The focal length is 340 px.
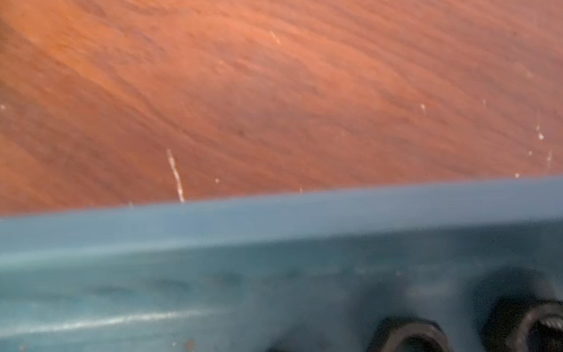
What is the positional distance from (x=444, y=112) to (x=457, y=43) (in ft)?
0.086

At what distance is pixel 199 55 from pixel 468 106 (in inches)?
3.77

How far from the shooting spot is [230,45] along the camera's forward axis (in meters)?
0.127

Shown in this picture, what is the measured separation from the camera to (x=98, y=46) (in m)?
0.124

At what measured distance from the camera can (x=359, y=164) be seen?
118 millimetres

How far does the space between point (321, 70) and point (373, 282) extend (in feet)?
0.232

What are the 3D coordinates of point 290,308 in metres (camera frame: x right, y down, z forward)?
(0.003, 0.039, 0.101)

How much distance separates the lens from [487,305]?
0.104m

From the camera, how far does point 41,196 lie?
10.9 centimetres

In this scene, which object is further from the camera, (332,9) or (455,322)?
(332,9)

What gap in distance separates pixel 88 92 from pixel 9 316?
70 mm

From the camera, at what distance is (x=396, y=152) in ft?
0.395

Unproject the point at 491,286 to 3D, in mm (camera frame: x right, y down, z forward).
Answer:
(66, 33, 104)

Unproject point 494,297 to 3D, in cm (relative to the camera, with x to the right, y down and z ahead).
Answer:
(6.7, 3.6, 10.4)

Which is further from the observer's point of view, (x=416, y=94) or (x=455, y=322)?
(x=416, y=94)

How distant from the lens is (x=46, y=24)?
12.5cm

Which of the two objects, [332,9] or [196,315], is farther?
[332,9]

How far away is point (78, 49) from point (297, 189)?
0.088m

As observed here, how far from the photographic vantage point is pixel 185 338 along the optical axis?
9.8 cm

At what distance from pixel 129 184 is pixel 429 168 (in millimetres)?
101

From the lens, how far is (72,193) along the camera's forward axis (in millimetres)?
110
